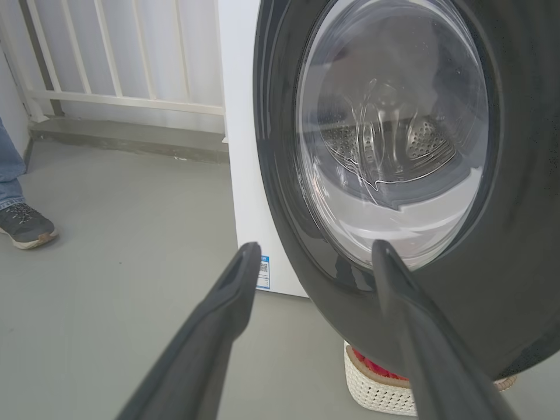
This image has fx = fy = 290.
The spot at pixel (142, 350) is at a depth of 54.5 centimetres.
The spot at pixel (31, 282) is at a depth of 65.3 centimetres.
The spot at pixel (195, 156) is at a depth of 121.0 centimetres.
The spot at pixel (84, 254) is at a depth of 73.1 centimetres.
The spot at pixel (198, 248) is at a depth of 77.8 centimetres.
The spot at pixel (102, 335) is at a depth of 56.5 centimetres.
